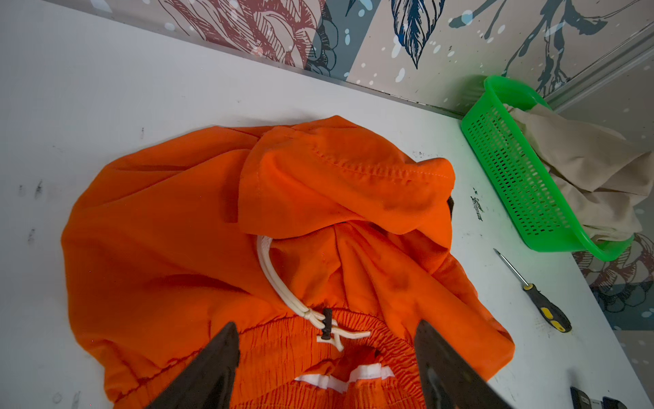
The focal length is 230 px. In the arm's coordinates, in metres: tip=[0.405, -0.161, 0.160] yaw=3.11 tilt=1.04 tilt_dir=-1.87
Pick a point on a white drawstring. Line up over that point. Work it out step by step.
White drawstring: pixel (314, 317)
Spot straight below the gripper: (261, 335)
Offset right in the picture ≈ 0.038 m
Offset up in the picture ≈ 0.012 m
Picture right, in the arm's axes = (cos(yaw), sin(yaw)) = (cos(3.11), sin(3.11)) = (-1.000, 0.032)
Picture up, in the arm's axes = (-sin(yaw), cos(yaw)) = (-0.032, -1.000)
Move = offset right · picture right + offset up · picture up = 0.038 · (-1.000, 0.032) + 0.012 · (-0.032, -1.000) = (-0.038, -0.011) m
Target = tip + move = (0.405, -0.161) + (-0.038, -0.011) = (0.367, -0.172) m
Distance to move = √((-0.038)² + (-0.011)²) = 0.040 m
Lined up before the move (within 0.02 m)? 0.040 ≥ 0.02, so no
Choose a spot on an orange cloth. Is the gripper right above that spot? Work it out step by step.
Orange cloth: pixel (316, 185)
Spot straight below the gripper: (261, 335)
Offset right in the picture ≈ 0.019 m
Offset up in the picture ≈ 0.106 m
Picture right, in the arm's axes = (cos(yaw), sin(yaw)) = (cos(3.11), sin(3.11)) = (-1.000, 0.032)
Picture up, in the arm's axes = (-sin(yaw), cos(yaw)) = (-0.032, -1.000)
Move = offset right · picture right + offset up · picture up = 0.019 · (-1.000, 0.032) + 0.106 · (-0.032, -1.000) = (-0.022, -0.105) m
Target = tip + move = (0.405, -0.161) + (-0.022, -0.105) = (0.383, -0.266) m
Distance to move = √((-0.022)² + (-0.105)²) = 0.107 m
Lined up (within 0.02 m)? 0.107 ≥ 0.02, so no
